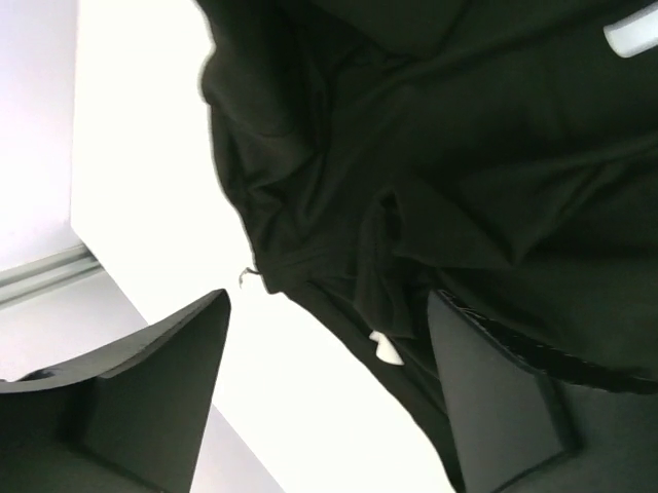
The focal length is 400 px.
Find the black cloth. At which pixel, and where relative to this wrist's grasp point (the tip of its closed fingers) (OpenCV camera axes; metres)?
[432,154], offset (0.048, -0.062, 0.035)

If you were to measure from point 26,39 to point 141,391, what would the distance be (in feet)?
1.143

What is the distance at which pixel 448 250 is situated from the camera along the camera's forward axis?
172 millimetres

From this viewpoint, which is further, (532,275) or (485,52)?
(532,275)

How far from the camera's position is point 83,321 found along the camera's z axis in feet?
1.567

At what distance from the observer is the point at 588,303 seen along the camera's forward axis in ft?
0.532

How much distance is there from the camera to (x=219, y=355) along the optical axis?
14.0cm

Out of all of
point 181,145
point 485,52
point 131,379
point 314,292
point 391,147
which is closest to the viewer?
point 131,379

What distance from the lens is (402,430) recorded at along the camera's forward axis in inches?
10.60

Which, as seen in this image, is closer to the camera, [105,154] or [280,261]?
[280,261]

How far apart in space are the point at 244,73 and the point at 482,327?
117 millimetres

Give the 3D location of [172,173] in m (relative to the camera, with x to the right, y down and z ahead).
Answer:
(-0.126, -0.063, 0.316)

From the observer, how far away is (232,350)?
358 mm

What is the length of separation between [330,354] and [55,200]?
1.158ft

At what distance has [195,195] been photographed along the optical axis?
0.309m

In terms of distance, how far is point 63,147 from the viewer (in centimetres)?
38.9

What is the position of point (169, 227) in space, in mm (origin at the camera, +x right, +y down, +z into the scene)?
(-141, -22, 348)

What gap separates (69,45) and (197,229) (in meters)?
0.186
